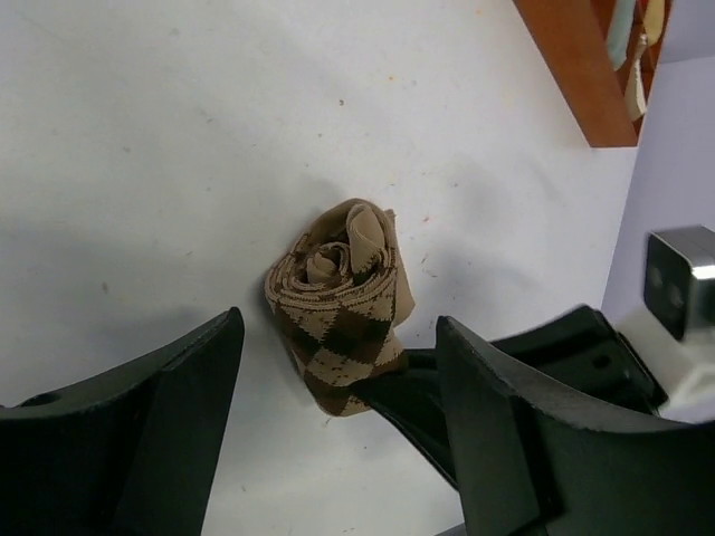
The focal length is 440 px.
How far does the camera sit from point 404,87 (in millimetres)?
261

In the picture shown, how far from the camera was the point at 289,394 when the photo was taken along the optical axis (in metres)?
0.23

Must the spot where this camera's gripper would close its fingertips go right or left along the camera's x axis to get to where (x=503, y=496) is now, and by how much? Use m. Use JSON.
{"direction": "right", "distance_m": 0.033}

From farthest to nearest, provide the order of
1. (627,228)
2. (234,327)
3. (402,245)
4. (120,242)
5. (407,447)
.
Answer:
(627,228) → (407,447) → (402,245) → (120,242) → (234,327)

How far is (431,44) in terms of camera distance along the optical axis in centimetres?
27.1

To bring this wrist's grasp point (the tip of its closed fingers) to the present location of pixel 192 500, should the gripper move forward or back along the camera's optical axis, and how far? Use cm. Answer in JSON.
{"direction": "back", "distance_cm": 4.4}

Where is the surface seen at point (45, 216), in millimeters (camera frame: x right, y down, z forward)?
(-103, -18, 143)

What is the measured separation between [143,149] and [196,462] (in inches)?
4.51

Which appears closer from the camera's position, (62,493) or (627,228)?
(62,493)

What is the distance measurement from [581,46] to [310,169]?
28.6 centimetres

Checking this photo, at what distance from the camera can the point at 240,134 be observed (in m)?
0.19

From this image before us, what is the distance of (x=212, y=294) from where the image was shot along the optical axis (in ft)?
0.63

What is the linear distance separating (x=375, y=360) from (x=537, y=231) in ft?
1.01

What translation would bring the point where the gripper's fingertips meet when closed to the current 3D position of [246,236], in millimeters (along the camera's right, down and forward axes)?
(-44, -33, 50)

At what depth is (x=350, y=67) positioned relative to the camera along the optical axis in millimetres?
227

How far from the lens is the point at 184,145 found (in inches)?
6.80

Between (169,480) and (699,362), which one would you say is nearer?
(169,480)

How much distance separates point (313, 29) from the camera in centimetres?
20.7

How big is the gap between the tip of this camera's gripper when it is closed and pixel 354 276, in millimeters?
33

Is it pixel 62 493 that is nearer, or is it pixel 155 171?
pixel 62 493

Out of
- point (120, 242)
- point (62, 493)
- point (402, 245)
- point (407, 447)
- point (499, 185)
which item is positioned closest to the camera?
point (62, 493)

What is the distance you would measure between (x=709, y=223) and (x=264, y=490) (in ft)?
2.34

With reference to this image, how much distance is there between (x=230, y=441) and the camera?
21.1cm

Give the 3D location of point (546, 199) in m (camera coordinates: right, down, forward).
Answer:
(0.195, -0.073, 0.444)

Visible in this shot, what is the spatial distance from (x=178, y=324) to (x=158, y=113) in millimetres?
84

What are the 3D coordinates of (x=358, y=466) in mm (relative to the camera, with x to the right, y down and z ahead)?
(1, 129, 287)

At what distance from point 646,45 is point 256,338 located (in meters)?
0.48
